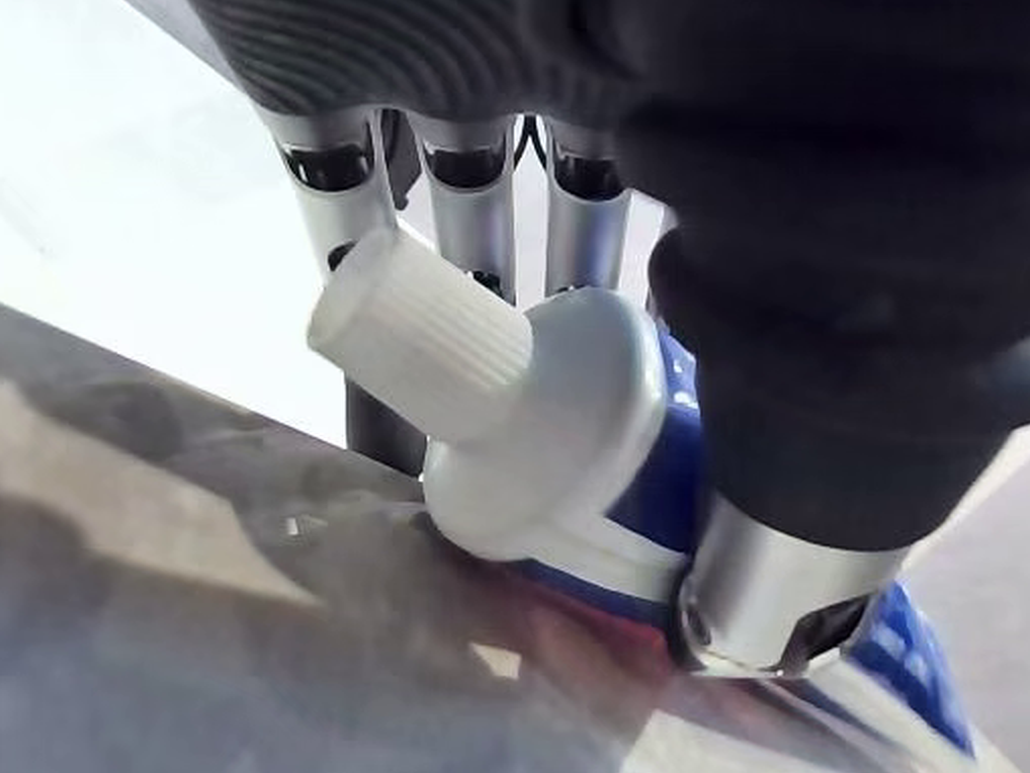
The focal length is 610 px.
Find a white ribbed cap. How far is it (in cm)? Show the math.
Position in the image: (432, 342)
Edge pixels: (334, 275), (515, 402)
Apparent size = √((515 − 334)² + (402 − 275)²) = 221 px
Actual size ≈ 3.1 cm
Distance = focal length × actual size ÷ apparent size = 610 × 3.1 ÷ 221 = 8.6 cm
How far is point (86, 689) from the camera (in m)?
0.06
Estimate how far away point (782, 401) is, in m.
0.06
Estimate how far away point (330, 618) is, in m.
0.07
